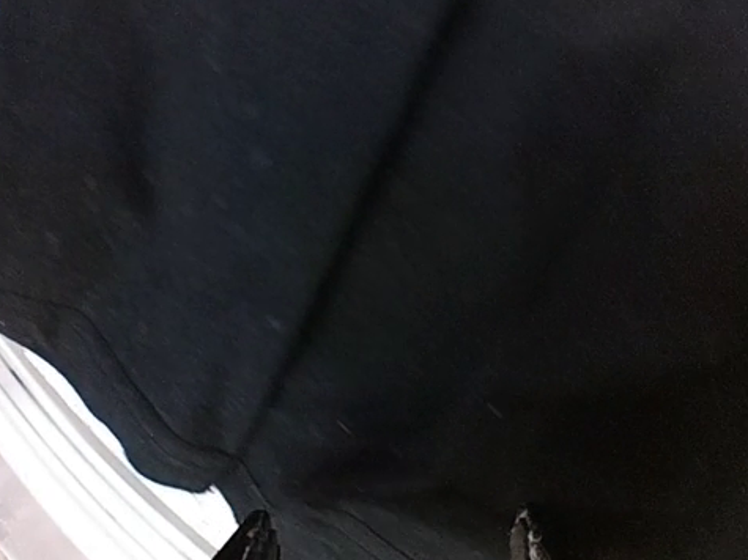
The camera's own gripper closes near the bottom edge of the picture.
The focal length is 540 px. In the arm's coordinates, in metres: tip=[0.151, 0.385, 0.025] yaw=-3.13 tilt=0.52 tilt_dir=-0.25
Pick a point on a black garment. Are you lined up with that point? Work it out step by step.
Black garment: at (422, 210)
Going straight down, the gripper lands at: (413, 504)
Offset right in the picture ≈ 0.001 m
Offset up in the picture ≈ 0.060 m
Picture right, in the arm's axes = (cos(yaw), sin(yaw)) = (cos(-3.13), sin(-3.13)) = (-1.000, -0.012)
Picture up, in the arm's axes = (-sin(yaw), cos(yaw)) = (0.012, -1.000)
Move = offset right × picture right + offset up × picture up = 0.001 × (-1.000, -0.012) + 0.060 × (0.012, -1.000) = (0.000, -0.060) m
Goal = tip + move = (0.151, 0.385) + (0.000, -0.060) = (0.151, 0.325) m
Length of the move = √(0.000² + (-0.060)²) = 0.060 m
Lined up (within 0.02 m)? 0.060 ≥ 0.02, so no
